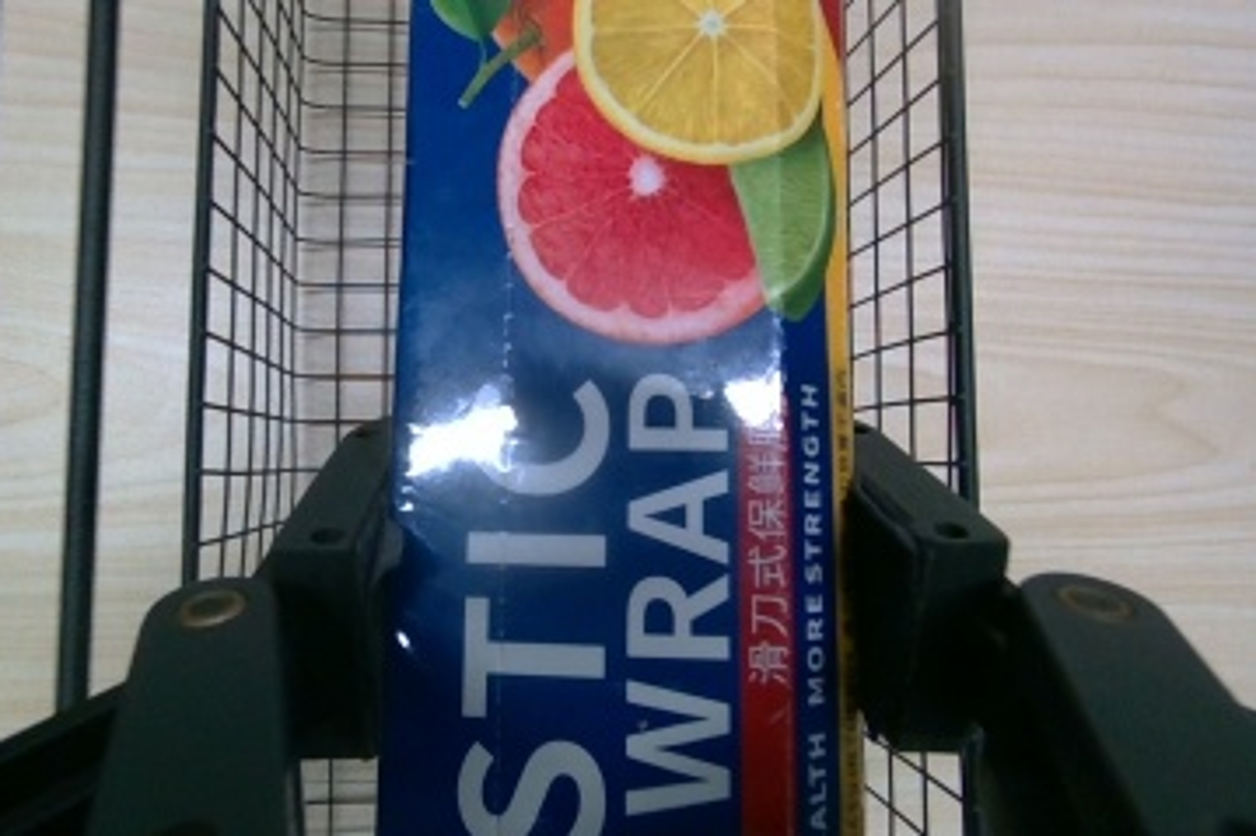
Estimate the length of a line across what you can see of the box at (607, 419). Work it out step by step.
True size ≈ 4.1 cm
Edges: (397, 419), (848, 419)
Size in pixels = 848 - 397 = 451 px
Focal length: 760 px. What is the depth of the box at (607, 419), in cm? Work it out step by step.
Depth = focal length × true size / size in pixels = 760 × 4.1 / 451 = 6.9 cm
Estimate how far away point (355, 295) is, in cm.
21.3
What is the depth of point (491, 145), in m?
0.071
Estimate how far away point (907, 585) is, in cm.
6.6
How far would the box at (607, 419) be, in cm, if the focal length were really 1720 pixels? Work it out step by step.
Depth = focal length × true size / size in pixels = 1720 × 4.1 / 451 = 15.6 cm
